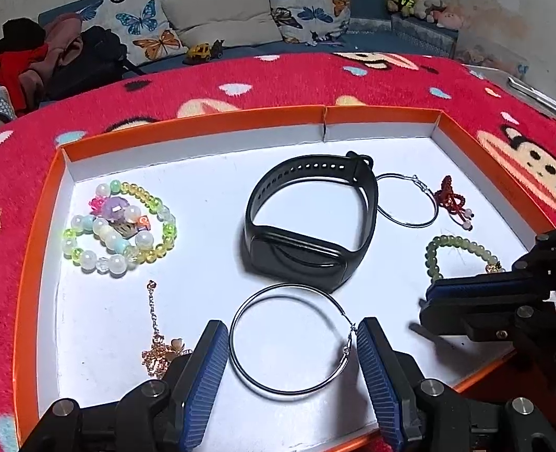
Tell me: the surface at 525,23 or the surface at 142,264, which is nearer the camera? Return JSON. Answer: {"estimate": "surface at 142,264"}
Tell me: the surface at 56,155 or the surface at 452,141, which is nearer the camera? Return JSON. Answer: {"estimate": "surface at 56,155"}
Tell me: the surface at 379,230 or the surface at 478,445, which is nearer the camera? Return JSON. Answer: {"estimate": "surface at 478,445"}
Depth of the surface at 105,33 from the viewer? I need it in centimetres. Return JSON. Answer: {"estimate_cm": 102.9}
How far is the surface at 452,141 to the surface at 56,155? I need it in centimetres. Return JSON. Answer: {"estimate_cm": 29.5}
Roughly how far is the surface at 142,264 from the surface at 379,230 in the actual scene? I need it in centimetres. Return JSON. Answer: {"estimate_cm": 13.0}
